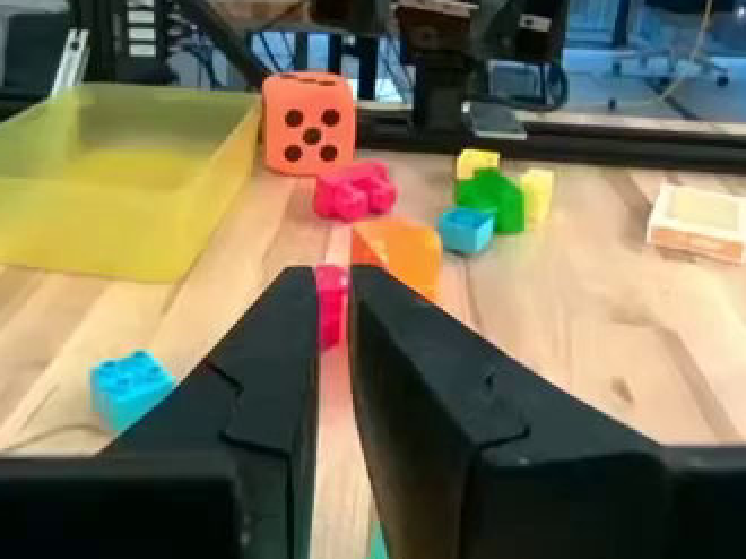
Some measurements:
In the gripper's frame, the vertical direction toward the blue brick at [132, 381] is down.
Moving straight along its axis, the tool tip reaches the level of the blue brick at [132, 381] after 8.1 in.
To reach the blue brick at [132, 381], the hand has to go left.
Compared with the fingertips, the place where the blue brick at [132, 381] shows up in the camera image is lower.
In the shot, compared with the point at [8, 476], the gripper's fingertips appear higher.
